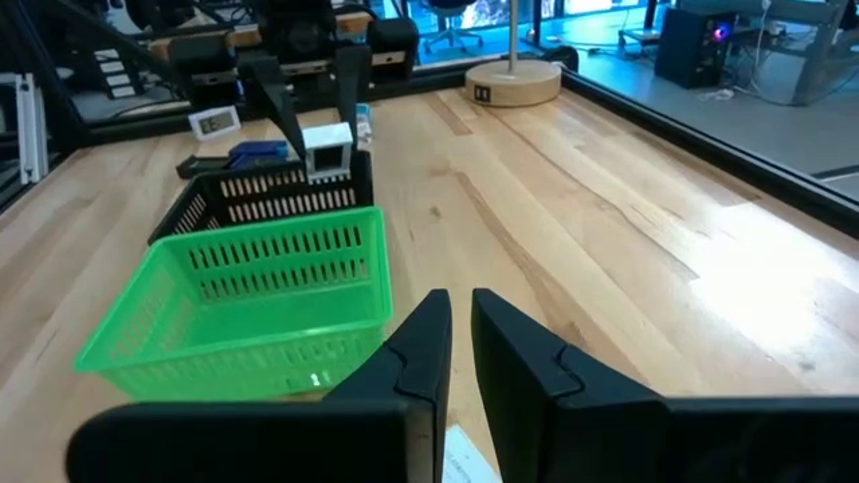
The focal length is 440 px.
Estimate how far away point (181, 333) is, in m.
0.284
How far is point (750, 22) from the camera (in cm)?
304.1
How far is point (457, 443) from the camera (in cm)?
19.2
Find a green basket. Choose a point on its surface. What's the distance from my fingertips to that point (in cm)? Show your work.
Where the fingertips would meet: pixel (468, 314), depth ≈ 10.9 cm
Green basket: pixel (248, 314), depth ≈ 30.3 cm
Forward = object depth − fingertip depth = 30.3 − 10.9 = 19.4 cm
Right of the fingertips ≈ -13.4 cm
Down from the fingertips ≈ 3.4 cm
Total distance = √(forward² + right² + down²) = √(19.4² + (-13.4)² + 3.4²) = 23.8 cm
